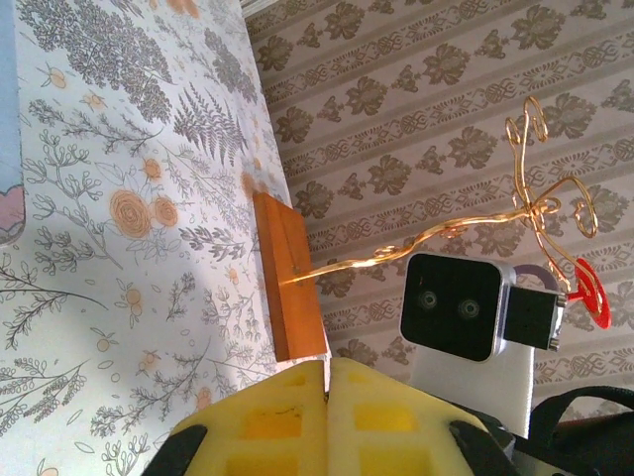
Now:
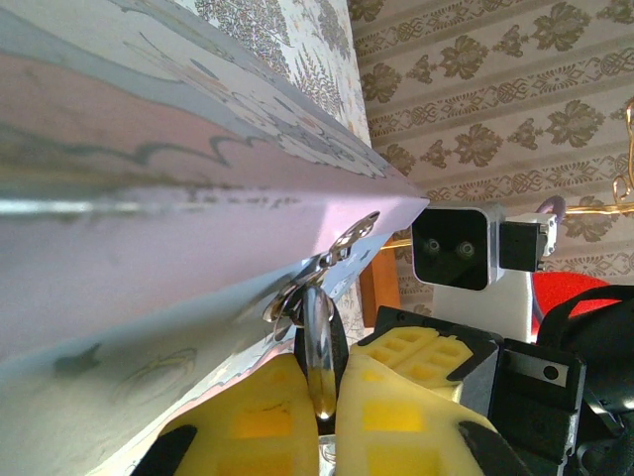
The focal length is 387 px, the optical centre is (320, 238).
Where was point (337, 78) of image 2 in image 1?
[238, 118]
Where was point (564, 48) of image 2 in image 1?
[452, 82]
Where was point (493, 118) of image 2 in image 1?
[400, 148]
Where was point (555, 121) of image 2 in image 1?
[455, 147]
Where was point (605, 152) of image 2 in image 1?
[502, 171]
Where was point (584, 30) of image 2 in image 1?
[466, 65]
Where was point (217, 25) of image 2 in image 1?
[66, 54]
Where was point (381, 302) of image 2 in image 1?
[296, 337]
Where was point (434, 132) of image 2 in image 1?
[348, 166]
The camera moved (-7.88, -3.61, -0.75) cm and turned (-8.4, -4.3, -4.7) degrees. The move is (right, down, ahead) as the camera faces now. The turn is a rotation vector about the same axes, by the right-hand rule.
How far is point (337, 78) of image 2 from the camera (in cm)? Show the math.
In image 1: (238, 118)
Lens distortion: small
Corrected for the turn = (238, 118) rotated by (8.4, 4.3, 4.7) degrees = (277, 49)
Shift in x = 277 - 337 = -60 px
Pixels from centre = 277 - 320 = -43 px
Depth = (focal length × move right - pixels from centre × move ahead) / shift = (387 × (-7.88) - (-43) × (-0.75)) / (-60) = (-3049.56 - 32.25) / (-60) = -3081.81 / (-60) = 51.4 cm
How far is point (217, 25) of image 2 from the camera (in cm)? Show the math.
In image 1: (66, 54)
Lens distortion: small
Corrected for the turn = (66, 54) rotated by (8.4, 4.3, 4.7) degrees = (104, -31)
Shift in x = 104 - 217 = -113 px
Pixels from centre = 104 - 320 = -216 px
Depth = (focal length × move right - pixels from centre × move ahead) / shift = (387 × (-7.88) - (-216) × (-0.75)) / (-113) = (-3049.56 - 162) / (-113) = -3211.56 / (-113) = 28.4 cm
